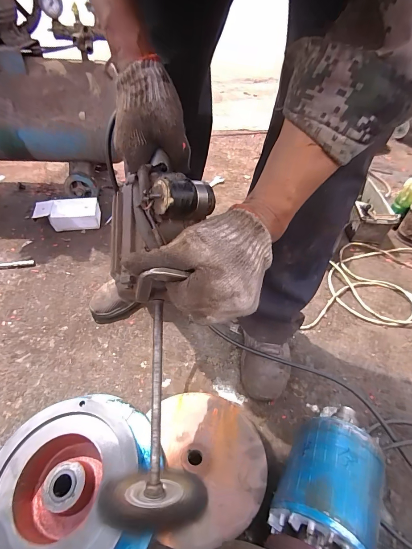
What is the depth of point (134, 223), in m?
0.267
